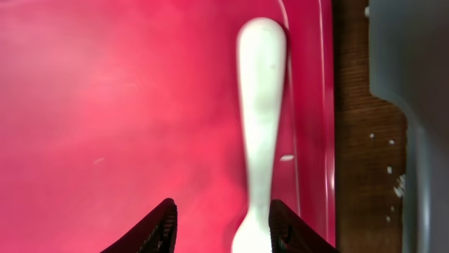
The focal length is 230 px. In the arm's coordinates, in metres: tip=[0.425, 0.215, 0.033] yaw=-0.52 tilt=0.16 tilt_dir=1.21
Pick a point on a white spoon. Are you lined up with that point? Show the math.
White spoon: at (261, 39)
Spot straight below the gripper: (224, 167)
Offset right in the image ≈ 0.018 m
Offset up in the image ≈ 0.070 m
Image right, in the arm's axes = (cos(yaw), sin(yaw)) = (cos(-0.52), sin(-0.52)) = (0.868, -0.497)
Image up, in the arm's axes = (-sin(yaw), cos(yaw)) = (0.497, 0.868)
Move = offset right × image right + offset up × image up = 0.018 × (0.868, -0.497) + 0.070 × (0.497, 0.868) = (0.050, 0.052) m
Target = tip + move = (0.425, 0.215) + (0.050, 0.052) = (0.475, 0.267) m
Distance to move = √(0.050² + 0.052²) = 0.072 m
Lined up (within 0.02 m)? 0.072 ≥ 0.02, so no
